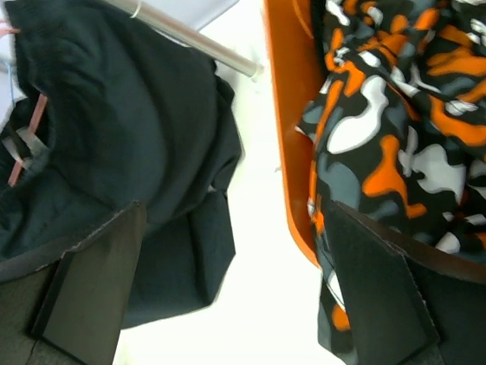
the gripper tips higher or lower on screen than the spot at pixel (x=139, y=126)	lower
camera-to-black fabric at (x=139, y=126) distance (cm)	43
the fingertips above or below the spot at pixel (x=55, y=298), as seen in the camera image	above
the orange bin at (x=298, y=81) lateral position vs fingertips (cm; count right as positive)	7
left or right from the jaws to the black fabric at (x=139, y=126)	left
